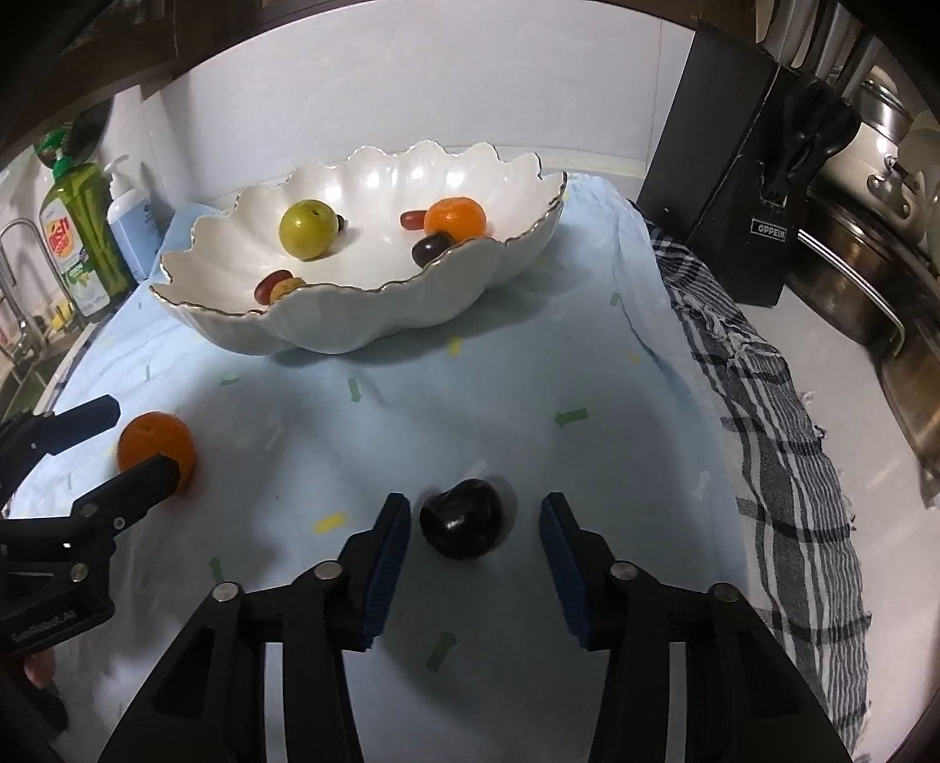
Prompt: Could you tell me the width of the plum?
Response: 2.8cm

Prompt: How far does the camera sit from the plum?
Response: 11.1cm

